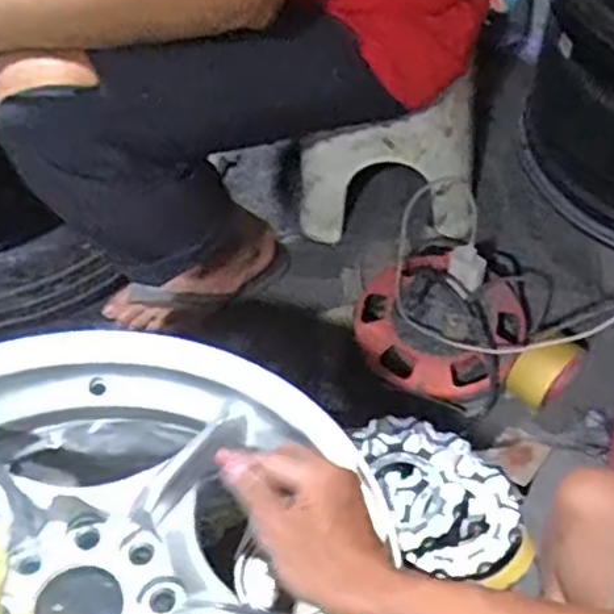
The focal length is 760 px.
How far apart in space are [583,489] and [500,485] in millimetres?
210

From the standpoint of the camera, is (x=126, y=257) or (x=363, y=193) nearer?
(x=126, y=257)

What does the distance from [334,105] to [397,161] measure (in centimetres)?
21.1

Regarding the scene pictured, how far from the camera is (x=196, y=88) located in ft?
2.22

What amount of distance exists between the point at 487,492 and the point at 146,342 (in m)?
0.41

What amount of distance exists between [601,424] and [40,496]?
0.62 metres

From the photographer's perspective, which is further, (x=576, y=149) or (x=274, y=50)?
(x=576, y=149)

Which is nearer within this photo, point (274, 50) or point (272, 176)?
point (274, 50)

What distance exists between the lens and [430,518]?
2.587 feet

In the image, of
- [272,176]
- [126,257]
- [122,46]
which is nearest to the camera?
[122,46]

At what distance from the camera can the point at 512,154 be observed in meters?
1.14

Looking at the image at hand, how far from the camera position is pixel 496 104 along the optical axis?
1152 millimetres

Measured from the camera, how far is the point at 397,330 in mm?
880

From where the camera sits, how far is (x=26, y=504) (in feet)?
1.75

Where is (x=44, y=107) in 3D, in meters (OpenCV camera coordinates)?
(-0.193, -0.147, 0.632)

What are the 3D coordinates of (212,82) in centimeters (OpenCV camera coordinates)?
(-7.4, -18.4, 67.7)

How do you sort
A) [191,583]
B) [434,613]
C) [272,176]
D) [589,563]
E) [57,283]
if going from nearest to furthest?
[434,613] → [191,583] → [589,563] → [57,283] → [272,176]

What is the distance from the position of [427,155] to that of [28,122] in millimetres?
485

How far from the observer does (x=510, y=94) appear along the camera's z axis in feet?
3.85

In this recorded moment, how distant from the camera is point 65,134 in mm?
653

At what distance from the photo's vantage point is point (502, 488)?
0.80m

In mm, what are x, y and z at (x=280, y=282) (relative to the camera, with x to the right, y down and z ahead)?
(-30, -30, 1017)

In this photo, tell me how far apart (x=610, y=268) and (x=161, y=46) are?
659 millimetres
